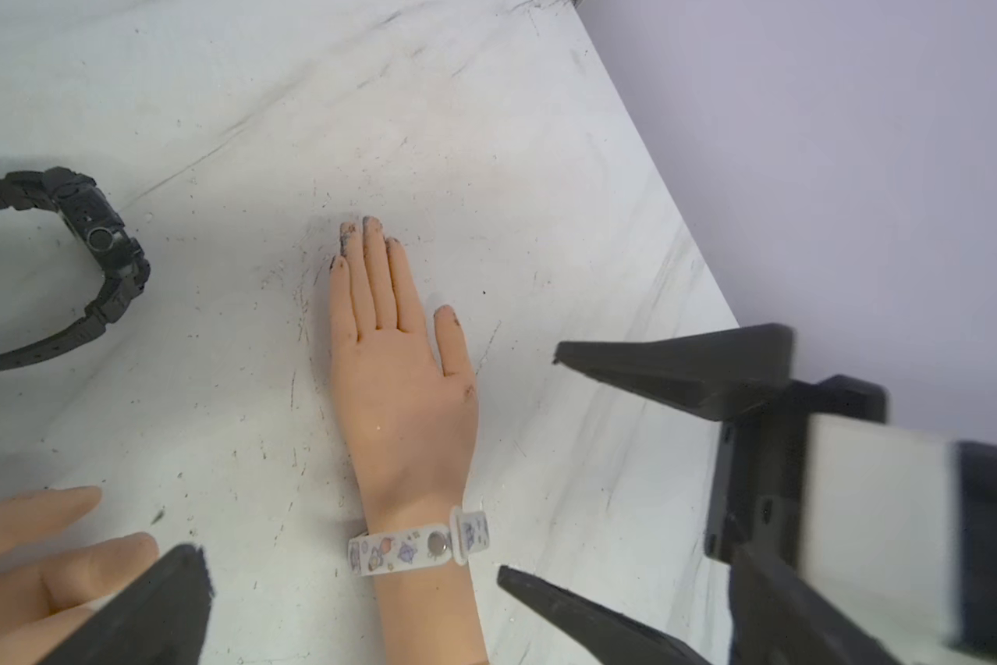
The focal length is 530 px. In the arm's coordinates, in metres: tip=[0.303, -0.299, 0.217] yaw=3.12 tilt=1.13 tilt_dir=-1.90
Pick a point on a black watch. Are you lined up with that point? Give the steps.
Black watch: pixel (62, 191)
Where the gripper would land if it went straight down: (234, 616)
Offset right in the image ≈ -0.115 m
Offset up in the image ≈ 0.141 m
Image right, in the arm's axes = (cos(yaw), sin(yaw)) = (cos(3.12), sin(3.12)) = (-1.000, 0.022)
Image up, in the arm's axes = (-sin(yaw), cos(yaw)) = (-0.022, -1.000)
Move = offset right · image right + offset up · image up = -0.115 · (-1.000, 0.022) + 0.141 · (-0.022, -1.000) = (0.112, -0.144) m
New position = tip + move = (0.303, -0.299) + (0.112, -0.144) = (0.415, -0.443) m
Distance to move = √(0.112² + (-0.144)²) = 0.182 m
Lined up (within 0.02 m)? 0.182 ≥ 0.02, so no
